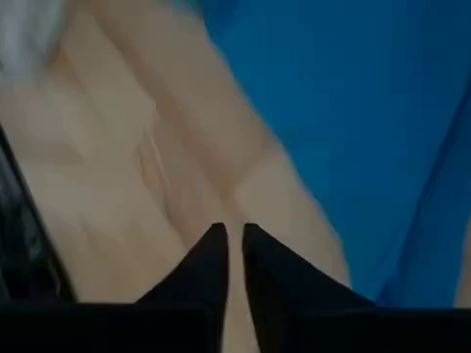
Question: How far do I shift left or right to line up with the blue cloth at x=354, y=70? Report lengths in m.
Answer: right 0.055 m

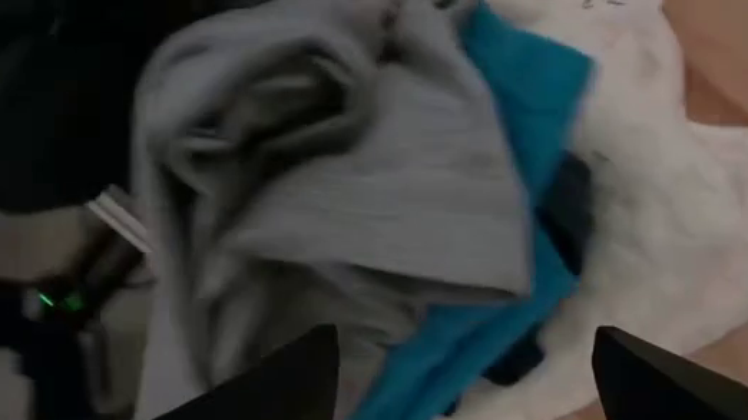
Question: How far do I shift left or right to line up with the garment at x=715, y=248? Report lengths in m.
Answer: right 0.108 m

